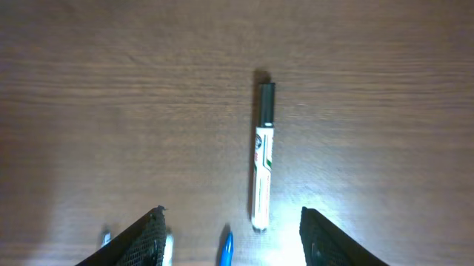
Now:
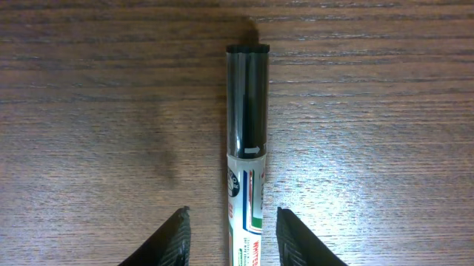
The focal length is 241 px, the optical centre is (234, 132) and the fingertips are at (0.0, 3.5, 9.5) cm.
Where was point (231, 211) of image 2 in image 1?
[256, 156]
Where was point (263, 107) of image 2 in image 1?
[272, 108]
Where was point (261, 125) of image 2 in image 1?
[272, 115]
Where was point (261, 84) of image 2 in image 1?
[272, 99]
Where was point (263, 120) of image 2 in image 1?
[273, 113]
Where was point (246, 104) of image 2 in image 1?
[266, 105]
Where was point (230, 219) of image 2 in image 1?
[255, 161]
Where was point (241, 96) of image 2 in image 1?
[264, 102]
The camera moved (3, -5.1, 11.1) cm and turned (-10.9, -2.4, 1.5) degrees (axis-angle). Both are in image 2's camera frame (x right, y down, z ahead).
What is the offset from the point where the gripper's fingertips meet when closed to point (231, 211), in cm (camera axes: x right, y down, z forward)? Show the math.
Match in image 1: (256, 156)
Lens distortion: small
Without the rotation = (256, 156) rotated by (10.9, 2.4, -1.5) degrees = (266, 109)
Shift in y = 109 − 211 = -102 px
Pixels from centre = 109 − 132 = -23 px
Depth = (focal length × move down − pixels from centre × move ahead) / shift = (241 × (-5.1) − (-23) × 11.1) / (-102) = (-1229.1 − (-255.3)) / (-102) = -973.8 / (-102) = 9.5 cm
Right of the camera = (x − centre x) × depth / focal length = (231 − 234) × 9.5 / 241 = -0.1 cm
Down from the camera = (y − centre y) × depth / focal length = (211 − 132) × 9.5 / 241 = 3.1 cm
Offset = (right, down, depth) − fingertips = (-0.1, 3.1, 9.5) − (0.0, 3.5, 9.5) = (-0.1, -0.4, 0.0) cm
Between the fingers? yes
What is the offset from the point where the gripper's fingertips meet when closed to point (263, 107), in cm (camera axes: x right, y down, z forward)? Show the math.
Match in image 1: (272, 108)
Lens distortion: small
Without the rotation = (272, 108) rotated by (10.9, 2.4, -1.5) degrees = (283, 59)
Shift in y = 59 − 107 = -48 px
Pixels from centre = 59 − 132 = -73 px
Depth = (focal length × move down − pixels from centre × move ahead) / shift = (241 × (-5.1) − (-73) × 11.1) / (-48) = (-1229.1 − (-810.3)) / (-48) = -418.8 / (-48) = 8.7 cm
Right of the camera = (x − centre x) × depth / focal length = (263 − 234) × 8.7 / 241 = 1.0 cm
Down from the camera = (y − centre y) × depth / focal length = (107 − 132) × 8.7 / 241 = -0.9 cm
Offset = (right, down, depth) − fingertips = (1.0, -0.9, 8.7) − (0.0, 3.5, 9.5) = (1.0, -4.4, -0.8) cm
Between the fingers? no
